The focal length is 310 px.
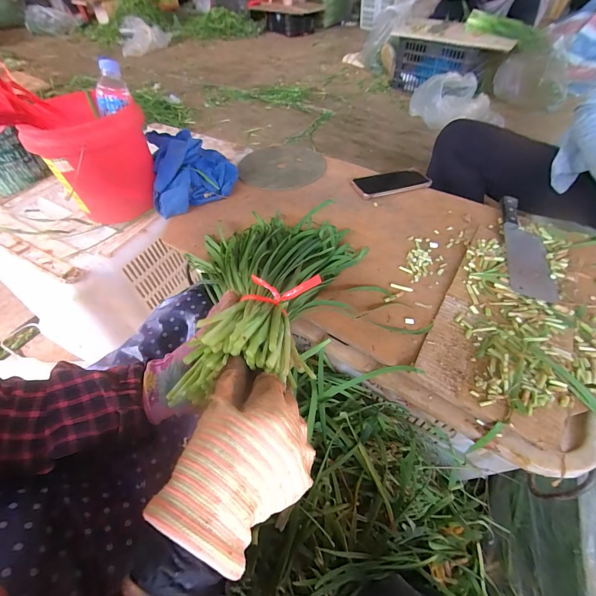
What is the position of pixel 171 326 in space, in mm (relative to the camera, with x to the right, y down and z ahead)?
(-161, 37, 398)

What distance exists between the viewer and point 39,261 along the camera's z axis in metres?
0.589

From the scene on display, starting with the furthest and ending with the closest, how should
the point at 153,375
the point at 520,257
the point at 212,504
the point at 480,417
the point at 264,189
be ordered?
the point at 264,189 → the point at 520,257 → the point at 480,417 → the point at 153,375 → the point at 212,504

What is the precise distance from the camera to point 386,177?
2.240 ft

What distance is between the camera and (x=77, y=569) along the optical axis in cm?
23.4

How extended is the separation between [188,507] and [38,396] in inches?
7.66

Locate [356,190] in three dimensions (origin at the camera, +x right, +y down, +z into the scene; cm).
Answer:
(12.8, -23.3, 67.3)

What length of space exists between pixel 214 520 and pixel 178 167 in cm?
65.7

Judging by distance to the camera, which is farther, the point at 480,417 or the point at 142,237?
the point at 142,237

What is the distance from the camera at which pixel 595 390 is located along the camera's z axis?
39.3 cm

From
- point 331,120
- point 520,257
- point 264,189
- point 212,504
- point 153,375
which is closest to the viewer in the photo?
point 212,504

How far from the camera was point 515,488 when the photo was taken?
1.798 ft

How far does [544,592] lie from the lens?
1.512 feet

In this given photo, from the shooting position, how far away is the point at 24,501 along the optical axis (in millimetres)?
253

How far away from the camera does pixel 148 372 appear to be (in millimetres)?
314

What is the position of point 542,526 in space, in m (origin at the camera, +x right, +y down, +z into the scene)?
(0.384, 0.358, 0.488)

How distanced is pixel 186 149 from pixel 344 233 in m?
0.387

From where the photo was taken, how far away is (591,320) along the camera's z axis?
1.507ft

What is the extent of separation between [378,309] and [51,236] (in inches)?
26.47

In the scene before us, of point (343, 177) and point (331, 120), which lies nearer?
point (343, 177)

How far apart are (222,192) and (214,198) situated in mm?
24

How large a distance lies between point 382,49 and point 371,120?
0.862 meters

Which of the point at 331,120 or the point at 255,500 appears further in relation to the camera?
the point at 331,120
